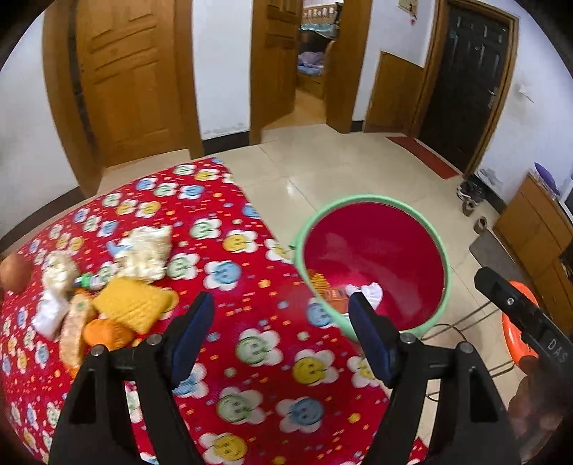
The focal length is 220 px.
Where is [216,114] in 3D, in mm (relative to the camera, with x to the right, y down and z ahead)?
(-440, -806, 1248)

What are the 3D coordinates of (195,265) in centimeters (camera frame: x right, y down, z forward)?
(-9.7, 3.1, 22.8)

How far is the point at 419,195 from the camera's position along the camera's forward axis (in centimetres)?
130.7

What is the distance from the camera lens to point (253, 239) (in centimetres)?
25.7

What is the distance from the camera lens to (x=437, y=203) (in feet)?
4.183

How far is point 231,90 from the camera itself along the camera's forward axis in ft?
3.800

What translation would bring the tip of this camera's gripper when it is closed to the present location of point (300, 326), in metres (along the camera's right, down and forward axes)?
(0.016, 0.049, 0.063)

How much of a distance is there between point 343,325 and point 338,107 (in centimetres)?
207.1

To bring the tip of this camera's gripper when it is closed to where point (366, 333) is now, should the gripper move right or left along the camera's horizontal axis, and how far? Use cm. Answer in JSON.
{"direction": "right", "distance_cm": 3.7}

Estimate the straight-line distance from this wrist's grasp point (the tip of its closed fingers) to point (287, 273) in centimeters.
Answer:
10.0

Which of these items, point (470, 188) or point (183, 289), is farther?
point (470, 188)

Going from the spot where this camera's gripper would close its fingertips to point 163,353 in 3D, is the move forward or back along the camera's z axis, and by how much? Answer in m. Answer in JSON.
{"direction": "back", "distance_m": 0.066}

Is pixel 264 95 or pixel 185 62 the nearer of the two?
pixel 185 62

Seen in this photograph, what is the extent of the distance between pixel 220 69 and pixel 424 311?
1481mm

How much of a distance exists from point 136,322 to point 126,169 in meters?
1.690

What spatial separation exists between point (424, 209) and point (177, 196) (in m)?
1.425

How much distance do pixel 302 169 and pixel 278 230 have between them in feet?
1.813

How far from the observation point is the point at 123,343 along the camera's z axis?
15.0 centimetres

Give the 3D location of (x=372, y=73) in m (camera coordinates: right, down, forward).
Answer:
(0.779, -1.434, 1.419)

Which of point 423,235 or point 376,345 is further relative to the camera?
point 423,235

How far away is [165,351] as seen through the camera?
65mm

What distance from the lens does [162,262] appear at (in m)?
0.199

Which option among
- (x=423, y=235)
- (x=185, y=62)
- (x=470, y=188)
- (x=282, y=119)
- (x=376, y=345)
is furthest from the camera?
(x=282, y=119)

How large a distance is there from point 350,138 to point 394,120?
0.740 metres

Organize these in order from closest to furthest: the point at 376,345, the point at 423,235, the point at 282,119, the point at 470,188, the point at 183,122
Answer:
the point at 376,345 → the point at 423,235 → the point at 183,122 → the point at 470,188 → the point at 282,119

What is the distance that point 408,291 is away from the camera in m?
0.368

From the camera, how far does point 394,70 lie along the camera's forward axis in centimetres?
142.0
